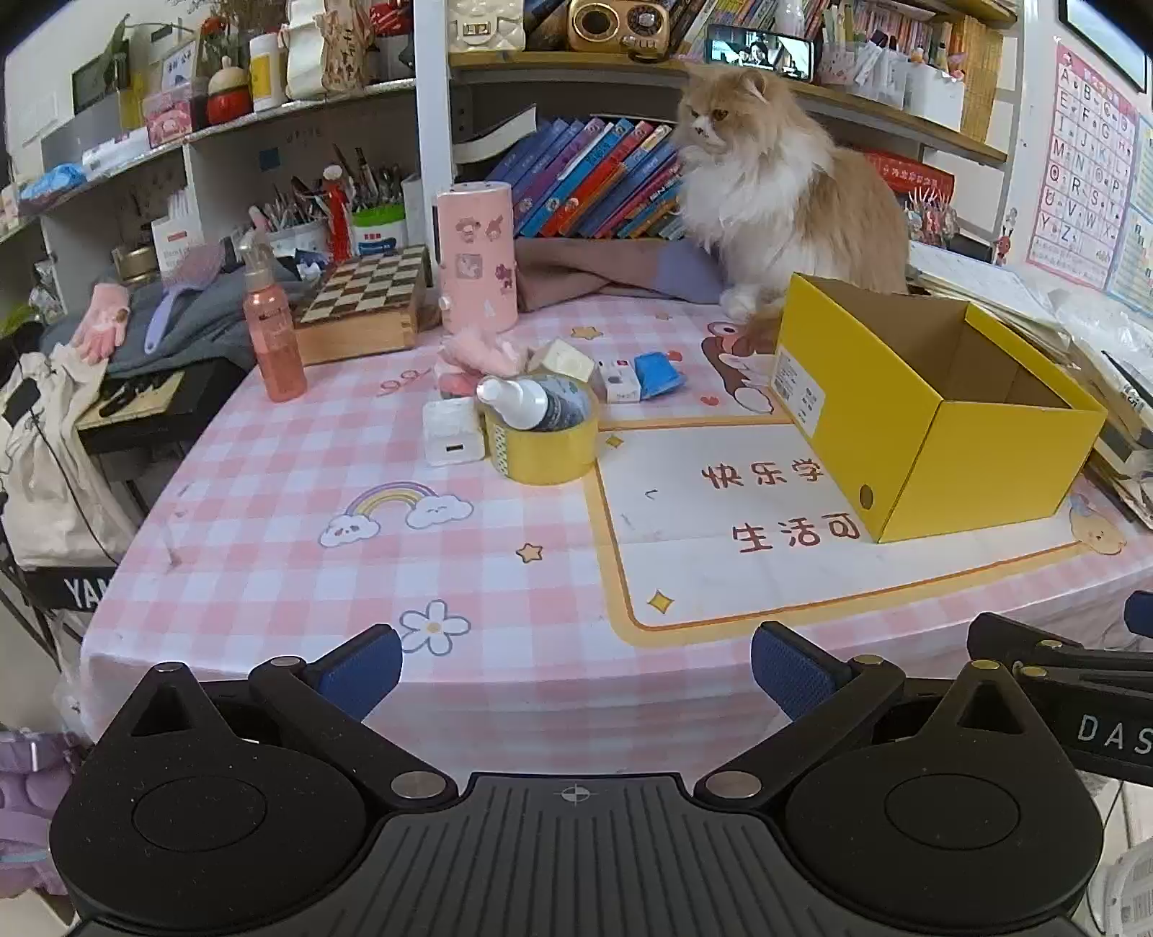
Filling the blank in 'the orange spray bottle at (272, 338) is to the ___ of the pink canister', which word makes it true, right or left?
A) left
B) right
A
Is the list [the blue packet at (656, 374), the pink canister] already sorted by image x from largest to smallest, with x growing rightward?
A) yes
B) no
A
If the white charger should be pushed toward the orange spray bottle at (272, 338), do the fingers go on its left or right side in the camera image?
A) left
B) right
B
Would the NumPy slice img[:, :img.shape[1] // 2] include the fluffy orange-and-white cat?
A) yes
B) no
B
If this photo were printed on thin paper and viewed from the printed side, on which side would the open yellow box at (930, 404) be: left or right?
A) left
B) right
B
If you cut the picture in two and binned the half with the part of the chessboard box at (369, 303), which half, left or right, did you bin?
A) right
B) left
B
